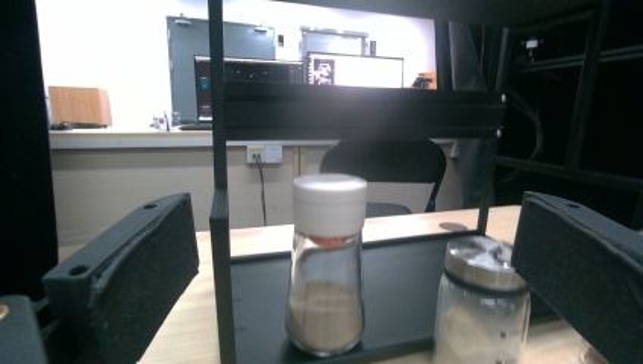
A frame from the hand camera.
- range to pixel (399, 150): 1.266 meters
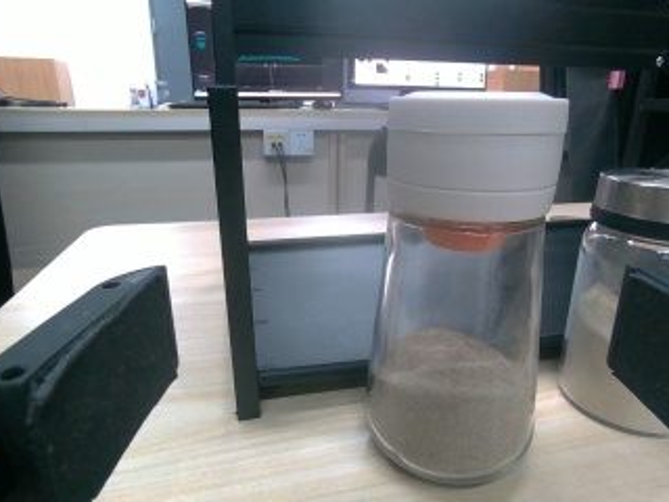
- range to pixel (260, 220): 0.601 meters
